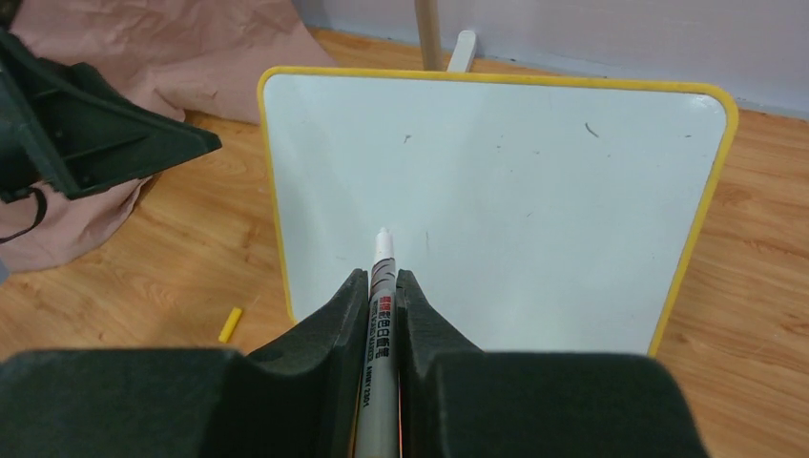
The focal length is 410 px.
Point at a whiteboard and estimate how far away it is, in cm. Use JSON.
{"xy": [529, 180], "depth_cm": 30.6}
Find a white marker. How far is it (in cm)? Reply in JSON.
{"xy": [383, 317], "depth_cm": 11.9}
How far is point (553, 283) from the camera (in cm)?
33.2
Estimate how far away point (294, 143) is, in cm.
35.8
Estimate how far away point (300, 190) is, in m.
0.375
